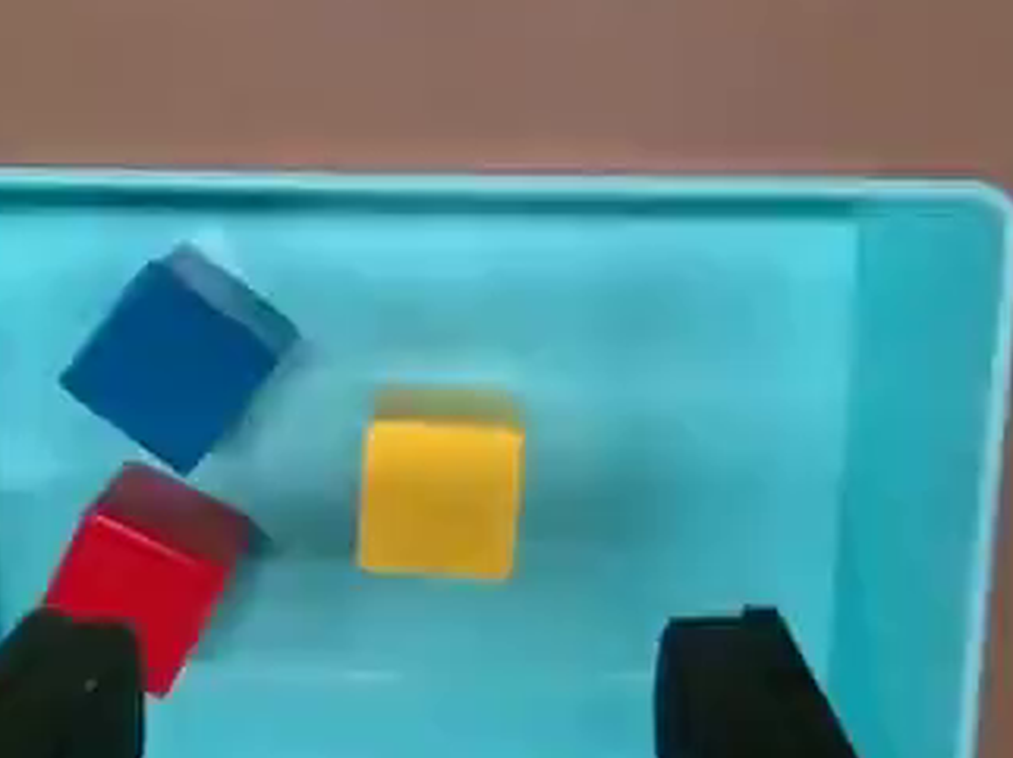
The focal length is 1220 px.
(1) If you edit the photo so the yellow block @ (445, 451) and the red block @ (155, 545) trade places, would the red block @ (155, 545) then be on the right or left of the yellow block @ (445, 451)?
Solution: right
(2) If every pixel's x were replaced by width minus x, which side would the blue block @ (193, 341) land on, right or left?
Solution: right
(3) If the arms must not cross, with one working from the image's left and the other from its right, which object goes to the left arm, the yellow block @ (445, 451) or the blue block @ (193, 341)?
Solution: the blue block
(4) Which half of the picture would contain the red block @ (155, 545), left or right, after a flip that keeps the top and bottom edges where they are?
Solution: right
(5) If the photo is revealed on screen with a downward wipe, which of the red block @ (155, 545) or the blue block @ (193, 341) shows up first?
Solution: the blue block
